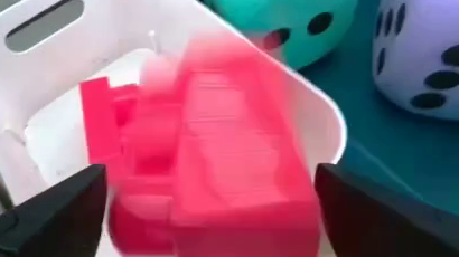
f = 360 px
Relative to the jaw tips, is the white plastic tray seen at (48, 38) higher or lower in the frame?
Higher
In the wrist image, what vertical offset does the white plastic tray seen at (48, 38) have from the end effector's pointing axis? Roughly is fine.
2 centimeters up
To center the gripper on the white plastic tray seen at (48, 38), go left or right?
Left
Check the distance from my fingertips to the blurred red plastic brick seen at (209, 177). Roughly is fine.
About 1 centimeter
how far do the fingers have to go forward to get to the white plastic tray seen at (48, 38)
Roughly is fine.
About 15 centimeters
